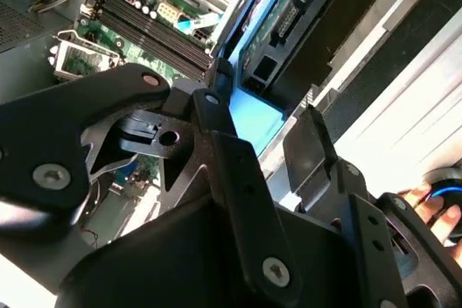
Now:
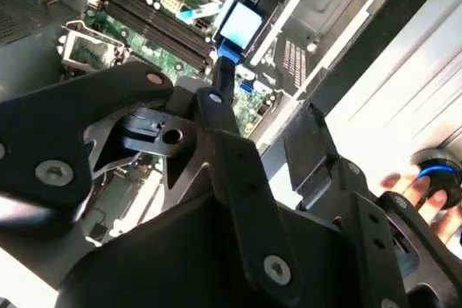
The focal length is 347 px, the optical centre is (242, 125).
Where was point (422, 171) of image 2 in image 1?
[435, 191]
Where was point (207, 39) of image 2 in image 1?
[207, 51]
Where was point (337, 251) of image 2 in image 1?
on the gripper
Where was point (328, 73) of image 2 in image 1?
[338, 95]
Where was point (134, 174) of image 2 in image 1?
[130, 191]
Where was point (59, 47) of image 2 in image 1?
[51, 58]
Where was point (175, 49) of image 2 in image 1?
[173, 60]
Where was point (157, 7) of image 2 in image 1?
[153, 16]
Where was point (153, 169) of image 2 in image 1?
[150, 184]
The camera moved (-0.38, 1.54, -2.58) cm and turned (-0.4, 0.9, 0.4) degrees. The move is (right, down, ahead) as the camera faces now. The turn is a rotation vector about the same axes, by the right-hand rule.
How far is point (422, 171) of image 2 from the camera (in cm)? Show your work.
Same point in image 1: (435, 191)
Lens distortion: small
With the camera's turn undone = (435, 191) rotated by (0.4, -0.9, -0.4) degrees = (428, 187)
Shift in y = 187 - 171 = 16 px
Pixels from centre = 187 - 125 = 62 px
Depth = (focal length * move down - pixels from centre * move ahead) / shift = (347 * 1.54 - 62 * (-2.58)) / 16 = (534.38 - (-159.96)) / 16 = 694.34 / 16 = 43.4 cm
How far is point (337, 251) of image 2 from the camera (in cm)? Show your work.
Same point in image 1: it moves with the camera, so can't triangulate
Estimated depth ≈ 8.6 cm
